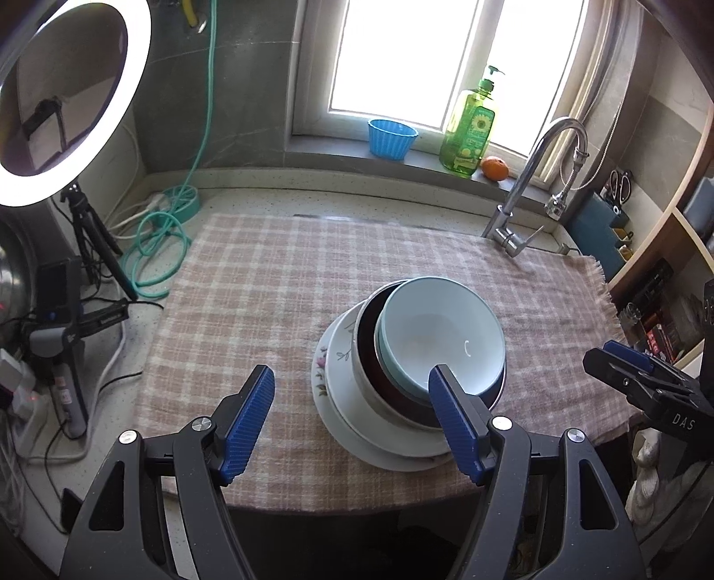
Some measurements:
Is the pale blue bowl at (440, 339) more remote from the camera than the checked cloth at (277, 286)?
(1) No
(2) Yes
1
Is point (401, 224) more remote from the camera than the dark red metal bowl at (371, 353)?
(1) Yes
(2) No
1
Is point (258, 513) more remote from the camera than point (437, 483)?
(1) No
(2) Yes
1
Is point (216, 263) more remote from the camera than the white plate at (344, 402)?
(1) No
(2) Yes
2
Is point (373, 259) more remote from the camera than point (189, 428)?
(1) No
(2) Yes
2
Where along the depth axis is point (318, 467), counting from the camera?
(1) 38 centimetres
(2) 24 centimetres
2
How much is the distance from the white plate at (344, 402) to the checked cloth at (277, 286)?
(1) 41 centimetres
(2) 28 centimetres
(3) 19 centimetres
3
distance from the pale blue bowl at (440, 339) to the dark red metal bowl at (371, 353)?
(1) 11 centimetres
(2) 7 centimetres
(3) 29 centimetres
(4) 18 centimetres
2
